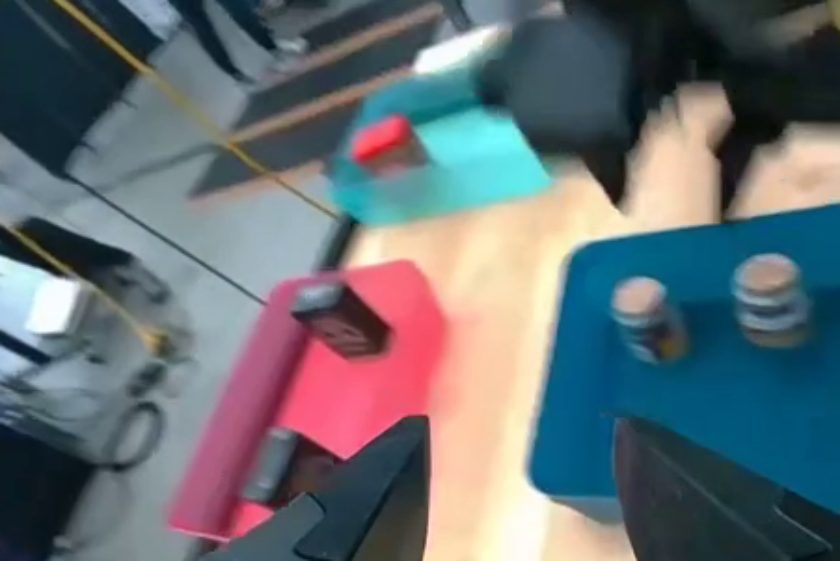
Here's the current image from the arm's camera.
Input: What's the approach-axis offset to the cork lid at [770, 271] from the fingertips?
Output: The along-axis distance from the fingertips to the cork lid at [770, 271] works out to 251mm.
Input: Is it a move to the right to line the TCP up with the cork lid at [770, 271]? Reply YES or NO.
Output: YES
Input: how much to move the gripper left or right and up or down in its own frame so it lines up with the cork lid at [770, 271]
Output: In the gripper's frame, pointing the fingers straight at the cork lid at [770, 271] calls for a shift of 173mm right and 26mm down.
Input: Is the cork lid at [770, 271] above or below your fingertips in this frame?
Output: In the frame, the cork lid at [770, 271] is above the fingertips.
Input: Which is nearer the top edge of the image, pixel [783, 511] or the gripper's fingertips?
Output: The gripper's fingertips are nearer the top of the image than pixel [783, 511].
